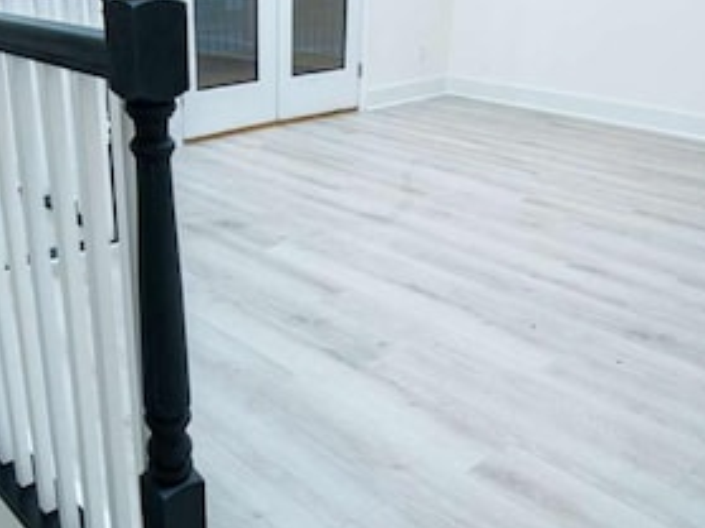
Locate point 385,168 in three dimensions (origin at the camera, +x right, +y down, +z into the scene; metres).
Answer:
(0.16, -0.54, 4.39)

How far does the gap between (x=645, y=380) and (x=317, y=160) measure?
2549mm

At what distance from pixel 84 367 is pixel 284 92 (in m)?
4.23

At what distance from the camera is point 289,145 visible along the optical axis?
15.8ft

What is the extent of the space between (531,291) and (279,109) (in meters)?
2.84

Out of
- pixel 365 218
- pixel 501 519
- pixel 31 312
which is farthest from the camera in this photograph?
pixel 365 218

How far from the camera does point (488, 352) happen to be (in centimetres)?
251

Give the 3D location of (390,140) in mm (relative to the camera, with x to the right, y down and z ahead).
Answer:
(214, -791, 4973)

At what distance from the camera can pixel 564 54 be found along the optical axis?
18.4ft

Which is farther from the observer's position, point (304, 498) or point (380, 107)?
point (380, 107)

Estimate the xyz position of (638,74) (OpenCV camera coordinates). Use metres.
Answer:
(1.82, -1.24, 5.30)

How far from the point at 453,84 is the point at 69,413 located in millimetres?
5384

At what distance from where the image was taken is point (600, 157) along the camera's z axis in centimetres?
470

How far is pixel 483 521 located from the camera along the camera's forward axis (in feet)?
5.86

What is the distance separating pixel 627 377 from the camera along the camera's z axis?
241 centimetres

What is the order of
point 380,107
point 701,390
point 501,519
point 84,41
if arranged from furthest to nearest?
point 380,107, point 701,390, point 501,519, point 84,41

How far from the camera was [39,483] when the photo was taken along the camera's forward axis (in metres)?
1.47

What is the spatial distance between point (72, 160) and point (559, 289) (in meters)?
2.24

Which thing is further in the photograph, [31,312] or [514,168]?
[514,168]

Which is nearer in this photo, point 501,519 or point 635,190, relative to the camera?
point 501,519

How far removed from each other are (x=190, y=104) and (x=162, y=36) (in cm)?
400

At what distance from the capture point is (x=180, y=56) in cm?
89

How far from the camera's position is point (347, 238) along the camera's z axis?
3375 millimetres
